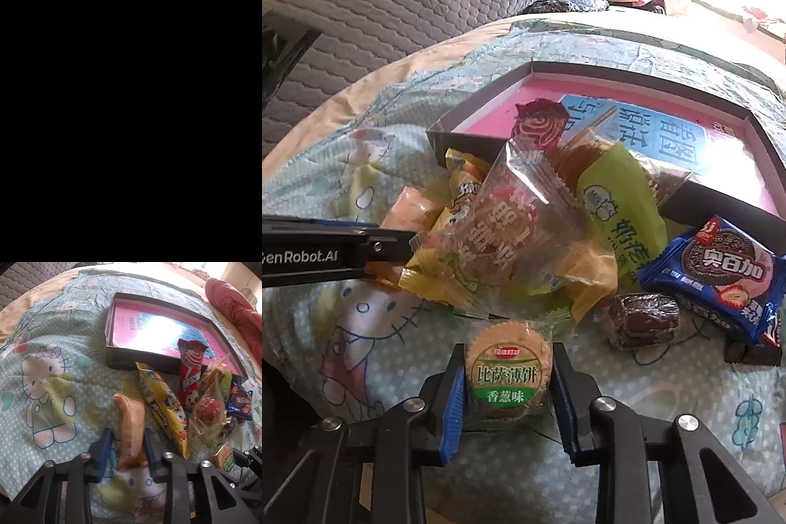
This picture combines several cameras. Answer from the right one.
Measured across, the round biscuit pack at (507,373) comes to 0.031 m.
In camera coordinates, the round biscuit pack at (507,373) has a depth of 0.097 m.
